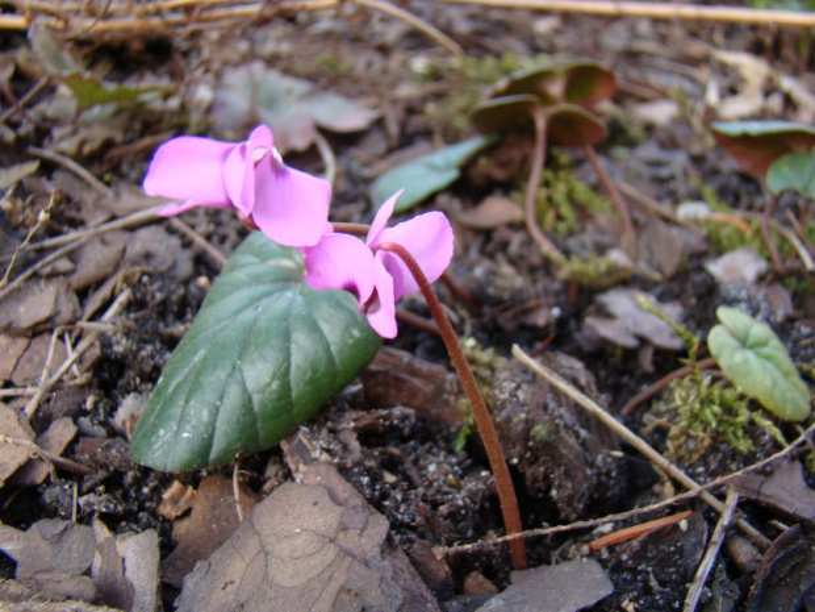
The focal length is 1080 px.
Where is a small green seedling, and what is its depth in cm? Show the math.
Position in the image: (556, 125)
Opposite edges: (538, 70), (564, 262)
Apparent size = √((564 − 538)² + (262 − 70)²) = 194 px
Real size ≈ 3.4 cm
Distance from the camera = focal length × real size / apparent size = 1080 × 3.4 / 194 = 18.9 cm
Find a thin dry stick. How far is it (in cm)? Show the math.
Position in the image: (632, 512)
Opposite edges: (441, 554), (809, 441)
Apparent size = √((809 − 441)² + (554 − 441)²) = 385 px
Real size ≈ 4.5 cm
Distance from the camera = focal length × real size / apparent size = 1080 × 4.5 / 385 = 12.6 cm
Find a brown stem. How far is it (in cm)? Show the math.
Position in the image: (473, 403)
Opposite edges: (400, 245), (526, 566)
Apparent size = √((526 − 400)² + (566 − 245)²) = 345 px
Real size ≈ 4.0 cm
Distance from the camera = focal length × real size / apparent size = 1080 × 4.0 / 345 = 12.5 cm
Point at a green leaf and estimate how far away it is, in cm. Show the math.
Position in the image: (251, 363)
Opposite edges: (151, 466), (322, 292)
Apparent size = √((322 − 151)² + (466 − 292)²) = 244 px
Real size ≈ 3.0 cm
Distance from the camera = focal length × real size / apparent size = 1080 × 3.0 / 244 = 13.3 cm
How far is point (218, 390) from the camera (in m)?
0.131
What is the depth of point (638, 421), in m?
0.158
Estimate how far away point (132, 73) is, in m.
0.205
